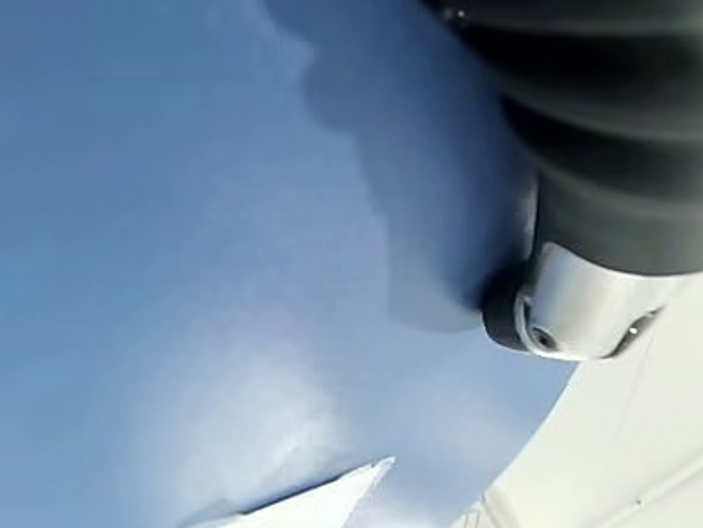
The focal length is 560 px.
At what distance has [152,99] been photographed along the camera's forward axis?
0.060 metres

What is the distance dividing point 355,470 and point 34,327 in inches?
3.44

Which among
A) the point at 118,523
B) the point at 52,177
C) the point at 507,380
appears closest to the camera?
the point at 52,177

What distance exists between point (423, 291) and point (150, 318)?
0.164ft

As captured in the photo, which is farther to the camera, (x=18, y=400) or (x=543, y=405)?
(x=543, y=405)

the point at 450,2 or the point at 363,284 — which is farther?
the point at 363,284

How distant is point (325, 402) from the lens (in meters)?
0.108

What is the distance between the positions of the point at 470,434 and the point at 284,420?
0.064 metres

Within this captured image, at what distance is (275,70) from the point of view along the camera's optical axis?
67 millimetres

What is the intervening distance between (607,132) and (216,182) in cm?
5.1

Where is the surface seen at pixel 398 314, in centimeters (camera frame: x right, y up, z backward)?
(0.9, -1.0, -10.4)

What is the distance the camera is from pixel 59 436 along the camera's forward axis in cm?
7.4

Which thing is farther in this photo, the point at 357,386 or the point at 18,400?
the point at 357,386

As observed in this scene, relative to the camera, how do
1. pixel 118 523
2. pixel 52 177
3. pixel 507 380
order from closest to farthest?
pixel 52 177, pixel 118 523, pixel 507 380

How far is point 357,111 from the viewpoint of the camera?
7.4 cm

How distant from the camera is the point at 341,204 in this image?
3.25 inches

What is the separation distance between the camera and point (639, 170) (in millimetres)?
74

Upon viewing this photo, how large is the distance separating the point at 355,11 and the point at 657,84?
0.036 metres

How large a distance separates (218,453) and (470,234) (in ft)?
0.194

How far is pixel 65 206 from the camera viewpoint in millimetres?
60

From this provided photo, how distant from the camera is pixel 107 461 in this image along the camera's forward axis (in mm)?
82

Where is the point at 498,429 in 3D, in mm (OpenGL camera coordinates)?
(40, -45, -153)

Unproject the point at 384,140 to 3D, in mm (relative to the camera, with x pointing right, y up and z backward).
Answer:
(5, 17, -78)
